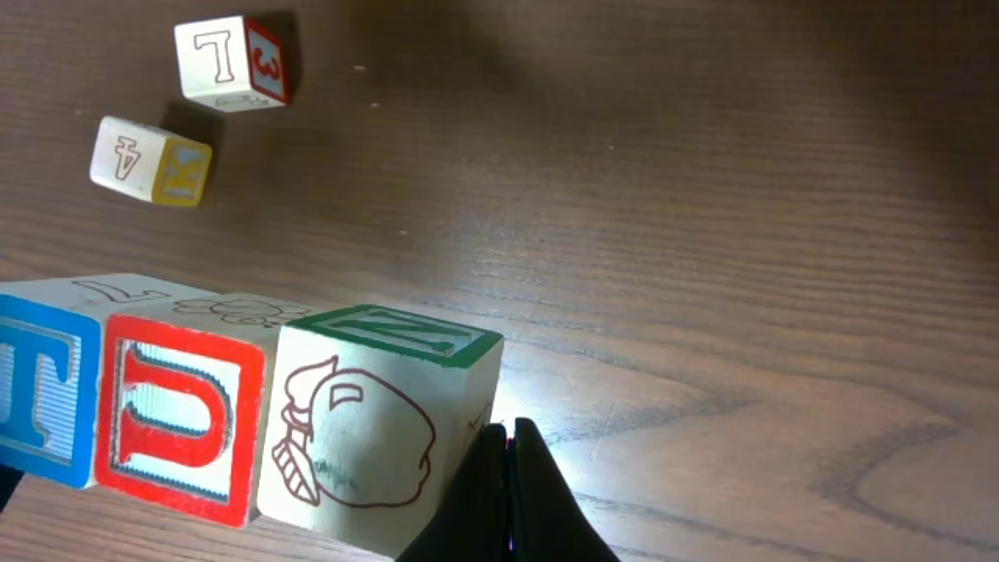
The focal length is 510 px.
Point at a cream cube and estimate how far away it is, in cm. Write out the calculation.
Position in the image: (230, 56)
Endpoints: (179, 72), (283, 57)
Span in the image = sqrt((283 - 179)**2 + (72 - 57)**2) = 105 px
Actual span ~ 4.1 cm
Depth = focal length * actual span / span in the image = 510 * 4.1 / 105 = 19.9 cm
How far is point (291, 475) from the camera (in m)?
0.073
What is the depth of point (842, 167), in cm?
20.2
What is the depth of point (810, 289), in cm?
20.9
